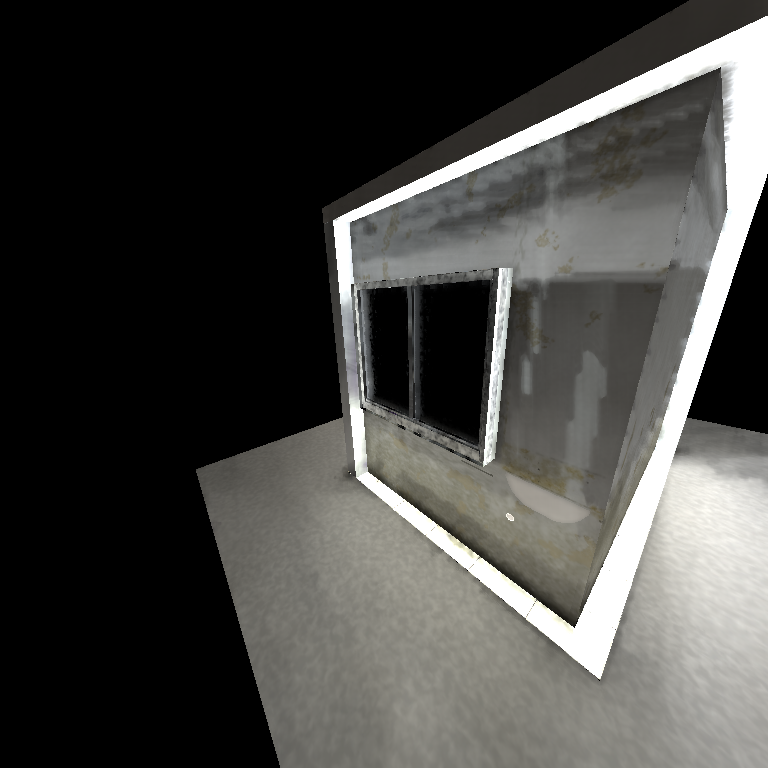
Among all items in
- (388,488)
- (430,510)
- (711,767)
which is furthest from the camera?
(388,488)

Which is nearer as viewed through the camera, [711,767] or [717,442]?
[711,767]

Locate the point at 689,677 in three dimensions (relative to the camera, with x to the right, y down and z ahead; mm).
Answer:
(1551, 1490, 1375)

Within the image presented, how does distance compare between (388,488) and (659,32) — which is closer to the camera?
(659,32)

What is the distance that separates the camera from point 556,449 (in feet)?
4.690

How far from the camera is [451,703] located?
1.325 meters

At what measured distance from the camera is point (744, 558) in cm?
194.8

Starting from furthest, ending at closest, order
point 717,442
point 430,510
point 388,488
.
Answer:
point 717,442 → point 388,488 → point 430,510

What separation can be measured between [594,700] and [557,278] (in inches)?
80.11

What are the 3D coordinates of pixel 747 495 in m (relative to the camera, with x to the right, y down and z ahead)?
(3.372, 1.034, 2.513)

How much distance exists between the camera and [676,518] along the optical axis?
90.69 inches

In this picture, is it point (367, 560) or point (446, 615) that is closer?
point (446, 615)

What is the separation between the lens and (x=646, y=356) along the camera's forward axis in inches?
43.31

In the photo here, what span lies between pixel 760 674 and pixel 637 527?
912 millimetres

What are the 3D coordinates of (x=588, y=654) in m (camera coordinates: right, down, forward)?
(1.109, 1.467, 1.469)

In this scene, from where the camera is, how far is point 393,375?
2.205 m

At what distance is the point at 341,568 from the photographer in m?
2.010

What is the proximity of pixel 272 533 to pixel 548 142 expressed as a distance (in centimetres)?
309.5

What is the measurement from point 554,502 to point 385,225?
2111 millimetres

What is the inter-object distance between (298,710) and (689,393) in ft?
14.056

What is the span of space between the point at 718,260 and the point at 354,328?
3490 mm

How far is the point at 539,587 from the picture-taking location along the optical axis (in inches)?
67.07

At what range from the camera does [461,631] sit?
160.4cm
